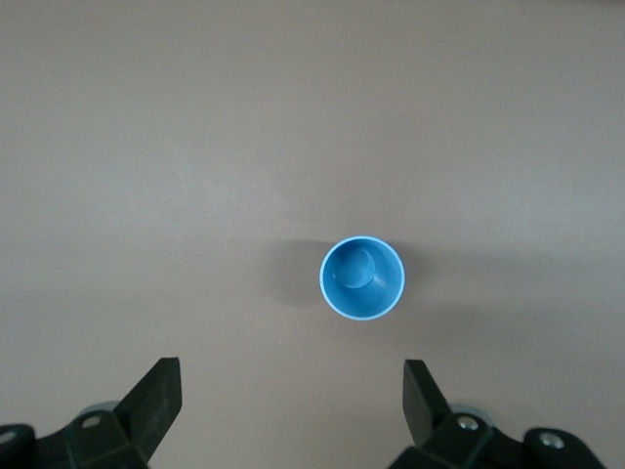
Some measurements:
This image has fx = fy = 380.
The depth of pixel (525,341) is 0.470m.
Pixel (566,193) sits 0.462m from the camera.
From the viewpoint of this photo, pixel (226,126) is 0.463m away.
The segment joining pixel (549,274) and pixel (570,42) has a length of 0.282m.
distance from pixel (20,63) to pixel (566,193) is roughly 0.690m
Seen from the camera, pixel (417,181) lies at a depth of 0.463m.
